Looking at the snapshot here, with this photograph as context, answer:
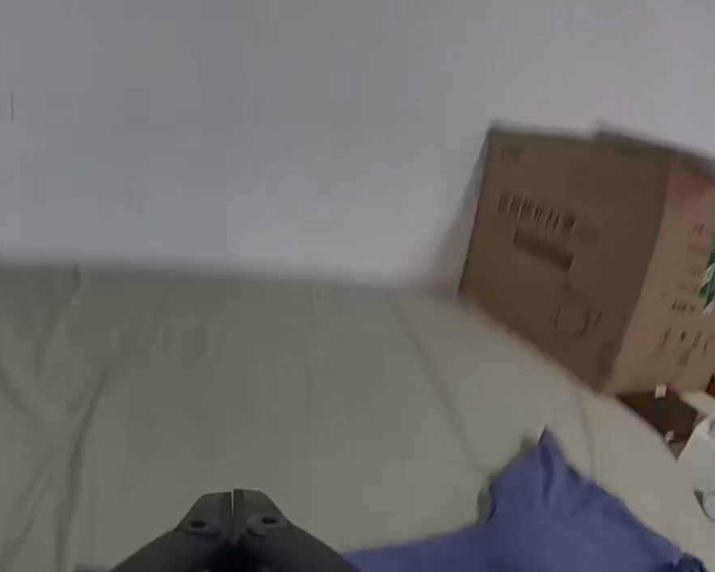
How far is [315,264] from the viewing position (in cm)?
120.0

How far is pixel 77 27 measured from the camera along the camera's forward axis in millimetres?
800

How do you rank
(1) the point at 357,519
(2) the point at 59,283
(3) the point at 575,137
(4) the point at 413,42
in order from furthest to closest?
(4) the point at 413,42 → (3) the point at 575,137 → (2) the point at 59,283 → (1) the point at 357,519

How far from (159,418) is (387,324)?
22.16 inches

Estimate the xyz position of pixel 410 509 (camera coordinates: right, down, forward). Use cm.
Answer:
(6.8, 23.6, 46.1)

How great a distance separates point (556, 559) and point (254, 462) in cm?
35.0

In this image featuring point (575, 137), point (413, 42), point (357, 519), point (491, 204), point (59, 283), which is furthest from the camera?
point (491, 204)

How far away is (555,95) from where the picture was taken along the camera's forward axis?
1.297 metres

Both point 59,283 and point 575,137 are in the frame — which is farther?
point 575,137

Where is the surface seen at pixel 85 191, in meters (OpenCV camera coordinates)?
(-0.623, -0.232, 0.927)

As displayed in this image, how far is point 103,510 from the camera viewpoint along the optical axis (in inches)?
13.57

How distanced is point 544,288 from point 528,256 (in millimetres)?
102

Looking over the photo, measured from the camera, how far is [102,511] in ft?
1.124

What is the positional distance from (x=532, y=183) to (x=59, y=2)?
47.45 inches

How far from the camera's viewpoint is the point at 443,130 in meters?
1.205

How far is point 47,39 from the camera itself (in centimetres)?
78.0

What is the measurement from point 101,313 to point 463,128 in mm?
1025

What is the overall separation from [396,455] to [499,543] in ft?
0.562

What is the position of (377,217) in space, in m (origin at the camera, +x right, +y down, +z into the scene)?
(0.057, -0.180, 1.221)

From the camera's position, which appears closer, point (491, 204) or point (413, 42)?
point (413, 42)

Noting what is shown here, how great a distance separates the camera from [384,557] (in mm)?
384

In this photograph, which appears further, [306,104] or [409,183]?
[409,183]

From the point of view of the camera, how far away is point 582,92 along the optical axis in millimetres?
1329
